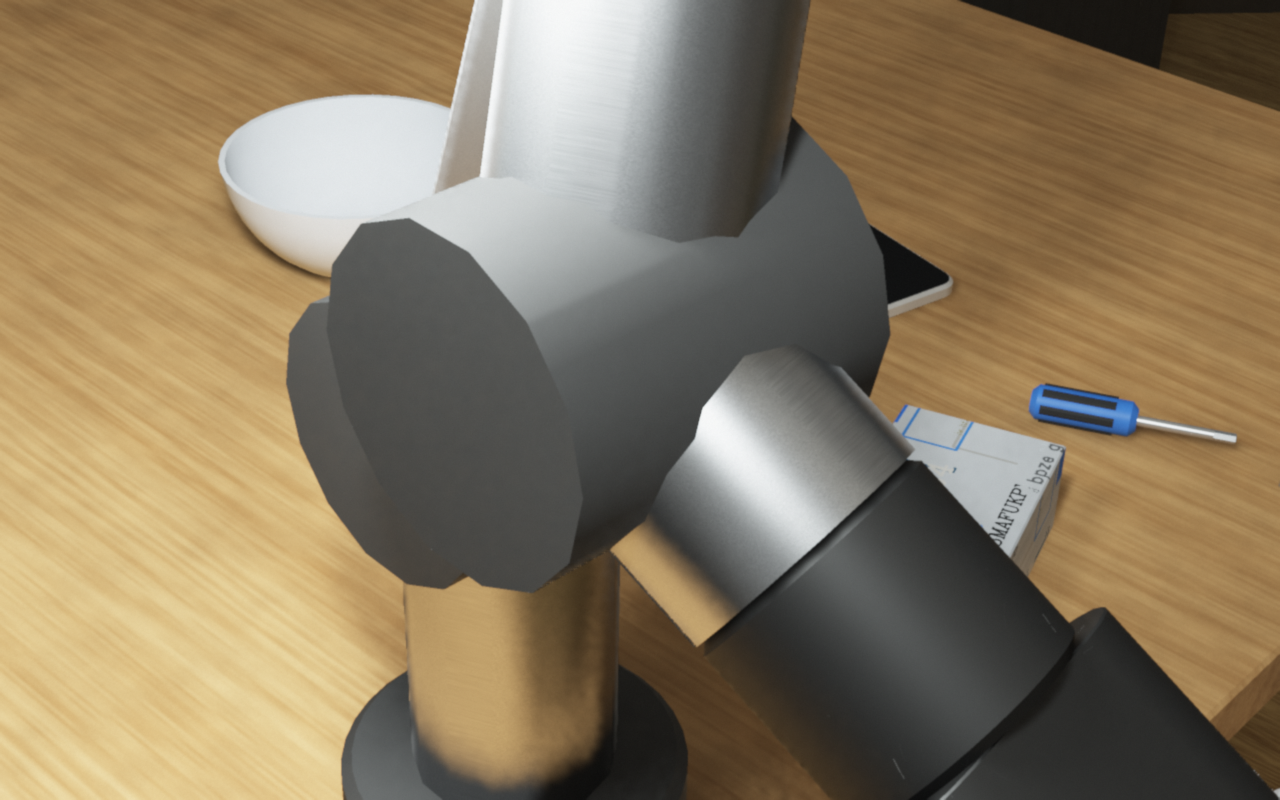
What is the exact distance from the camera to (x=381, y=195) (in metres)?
1.097

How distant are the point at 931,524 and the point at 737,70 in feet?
0.364

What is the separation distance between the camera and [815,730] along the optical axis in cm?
46.2

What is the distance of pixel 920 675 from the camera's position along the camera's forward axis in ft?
1.476

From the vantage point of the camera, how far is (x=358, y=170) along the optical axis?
110.0 centimetres

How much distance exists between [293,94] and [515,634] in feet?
2.165

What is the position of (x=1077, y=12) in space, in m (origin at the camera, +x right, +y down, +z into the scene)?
(0.582, -0.516, 2.715)

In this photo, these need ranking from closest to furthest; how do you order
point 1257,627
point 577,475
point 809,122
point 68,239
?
point 577,475 → point 1257,627 → point 68,239 → point 809,122

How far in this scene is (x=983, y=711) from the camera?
44.9 centimetres

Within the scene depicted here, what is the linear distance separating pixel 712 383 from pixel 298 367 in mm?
201

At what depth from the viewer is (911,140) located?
3.896ft

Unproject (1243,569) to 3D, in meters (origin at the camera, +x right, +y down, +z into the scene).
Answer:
(0.254, 0.071, 0.859)

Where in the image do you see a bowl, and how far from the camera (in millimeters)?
[330, 170], 1096 millimeters

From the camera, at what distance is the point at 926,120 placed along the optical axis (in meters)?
1.210

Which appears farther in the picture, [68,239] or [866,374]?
[68,239]

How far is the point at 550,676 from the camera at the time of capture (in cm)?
65.1

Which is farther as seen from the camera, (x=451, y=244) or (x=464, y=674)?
(x=464, y=674)

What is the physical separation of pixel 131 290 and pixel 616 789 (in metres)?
0.457
